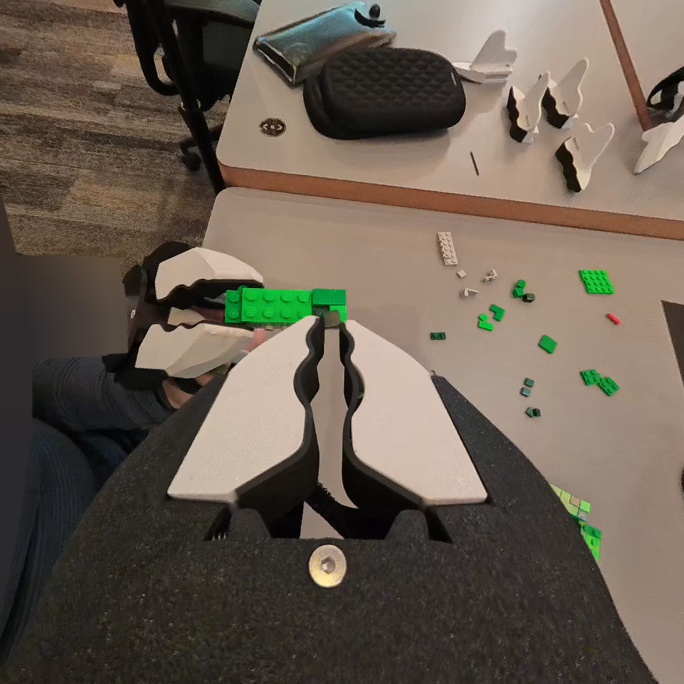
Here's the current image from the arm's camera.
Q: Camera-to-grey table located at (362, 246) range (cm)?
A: 40.1 centimetres
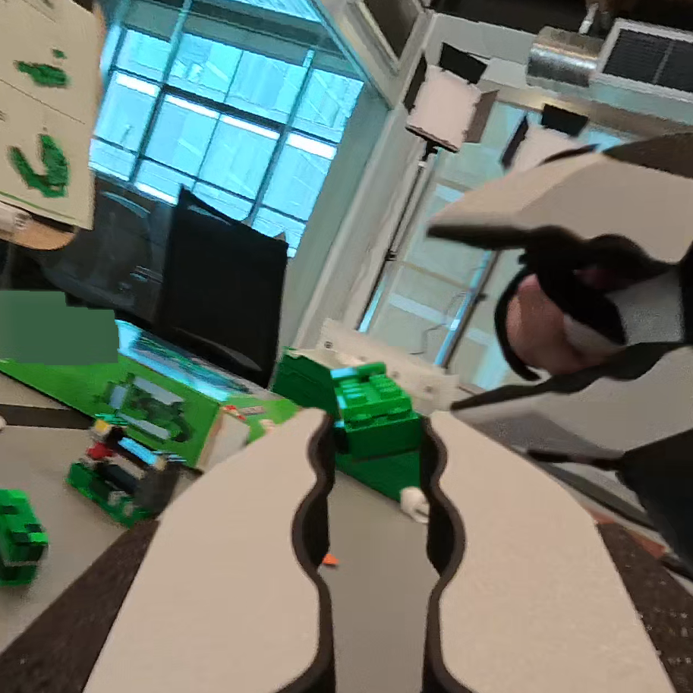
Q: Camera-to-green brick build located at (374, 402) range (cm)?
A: 13.9 centimetres
